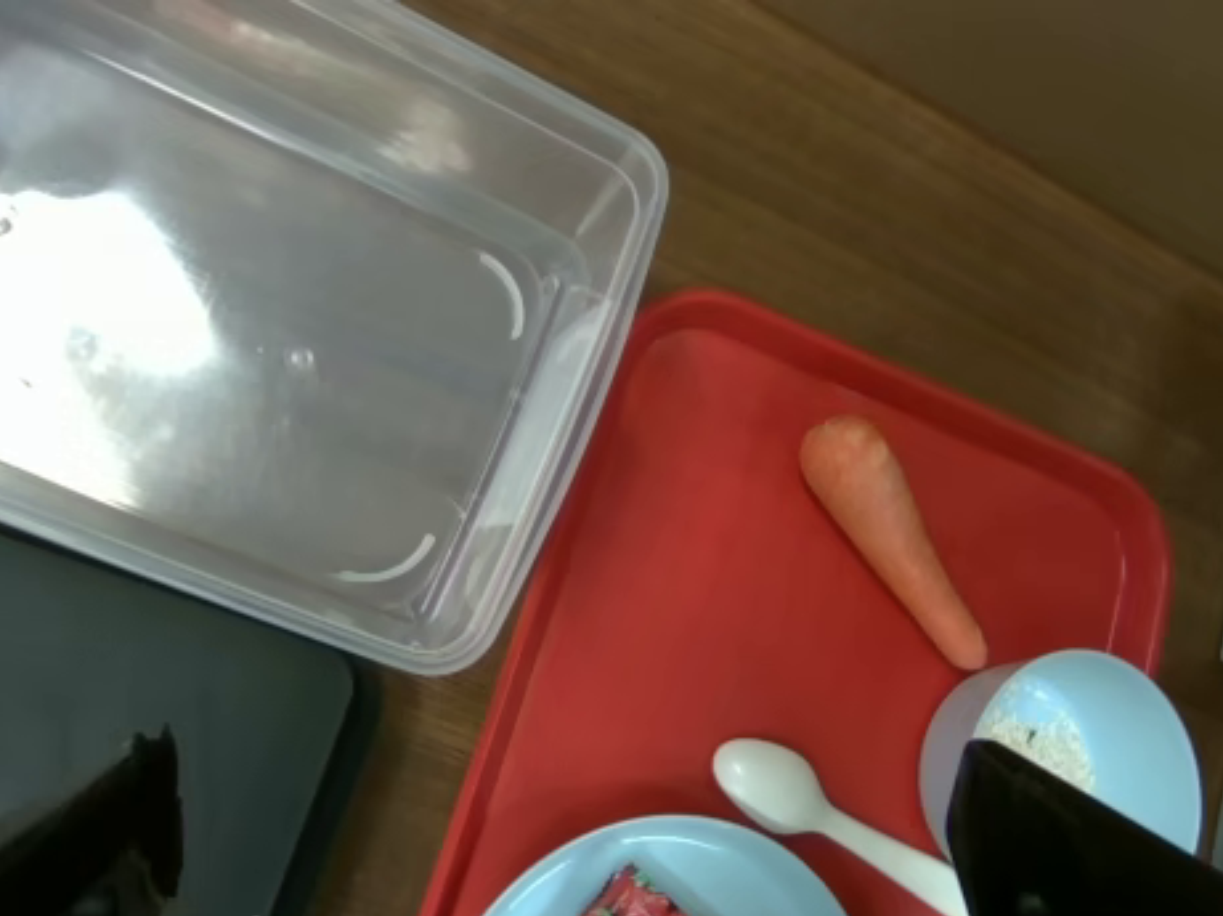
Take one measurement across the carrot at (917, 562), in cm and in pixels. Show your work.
Real size ~ 13.1 cm
Edges: (820, 425), (986, 658)
Apparent size = sqrt((986 - 820)**2 + (658 - 425)**2) = 286 px
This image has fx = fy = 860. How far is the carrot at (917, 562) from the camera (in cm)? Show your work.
Distance = focal length * real size / apparent size = 860 * 13.1 / 286 = 39.4 cm
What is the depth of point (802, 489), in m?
0.390
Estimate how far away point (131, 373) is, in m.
0.327
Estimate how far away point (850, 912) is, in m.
0.368
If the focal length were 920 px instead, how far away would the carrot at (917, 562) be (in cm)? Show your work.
Distance = focal length * real size / apparent size = 920 * 13.1 / 286 = 42.1 cm
